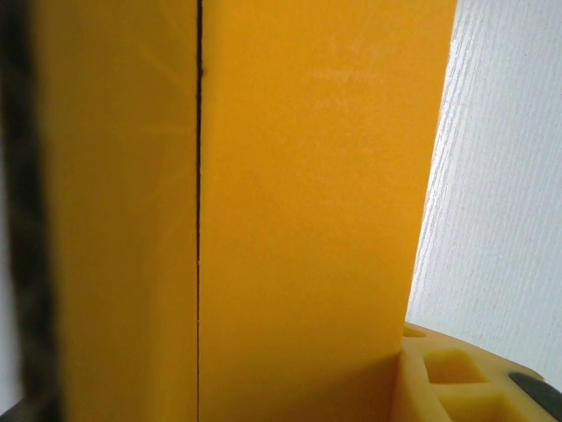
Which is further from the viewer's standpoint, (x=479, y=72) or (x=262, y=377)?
(x=479, y=72)

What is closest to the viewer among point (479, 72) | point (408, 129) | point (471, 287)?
point (408, 129)

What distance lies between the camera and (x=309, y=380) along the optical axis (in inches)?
2.81

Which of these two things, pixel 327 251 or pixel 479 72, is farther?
pixel 479 72

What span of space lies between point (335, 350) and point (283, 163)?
3.9cm

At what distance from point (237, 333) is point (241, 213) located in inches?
0.99

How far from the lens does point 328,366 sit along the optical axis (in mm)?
70

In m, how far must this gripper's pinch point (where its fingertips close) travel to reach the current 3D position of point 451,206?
0.12

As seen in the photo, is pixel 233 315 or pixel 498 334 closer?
pixel 233 315

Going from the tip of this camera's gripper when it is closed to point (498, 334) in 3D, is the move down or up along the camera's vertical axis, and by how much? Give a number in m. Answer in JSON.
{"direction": "down", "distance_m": 0.032}

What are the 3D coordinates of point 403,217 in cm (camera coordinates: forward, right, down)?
(6.4, 2.3, 0.1)

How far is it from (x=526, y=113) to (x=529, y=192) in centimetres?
3.8

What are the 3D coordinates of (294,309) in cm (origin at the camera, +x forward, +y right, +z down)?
(6.8, 0.3, 1.9)

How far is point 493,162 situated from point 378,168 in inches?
5.26

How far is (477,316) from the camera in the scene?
0.594ft

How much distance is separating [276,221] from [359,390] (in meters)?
0.04

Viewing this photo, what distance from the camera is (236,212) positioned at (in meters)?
0.06

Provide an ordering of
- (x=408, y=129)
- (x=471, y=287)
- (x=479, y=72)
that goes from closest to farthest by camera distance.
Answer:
(x=408, y=129), (x=479, y=72), (x=471, y=287)

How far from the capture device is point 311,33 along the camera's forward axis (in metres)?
0.05

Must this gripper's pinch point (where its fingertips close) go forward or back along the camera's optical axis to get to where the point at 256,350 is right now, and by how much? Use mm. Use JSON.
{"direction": "back", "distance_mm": 23}

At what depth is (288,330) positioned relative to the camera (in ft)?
0.23

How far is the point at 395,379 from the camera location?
0.210 ft

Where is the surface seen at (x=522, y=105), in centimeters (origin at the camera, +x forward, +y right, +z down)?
(15.7, 11.3, -4.9)

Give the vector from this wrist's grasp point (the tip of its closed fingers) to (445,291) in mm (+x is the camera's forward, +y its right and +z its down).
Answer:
(83, 84, 7)

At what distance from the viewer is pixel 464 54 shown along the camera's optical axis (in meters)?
0.15

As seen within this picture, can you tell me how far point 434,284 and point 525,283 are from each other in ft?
0.17

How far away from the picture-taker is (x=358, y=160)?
6.0cm
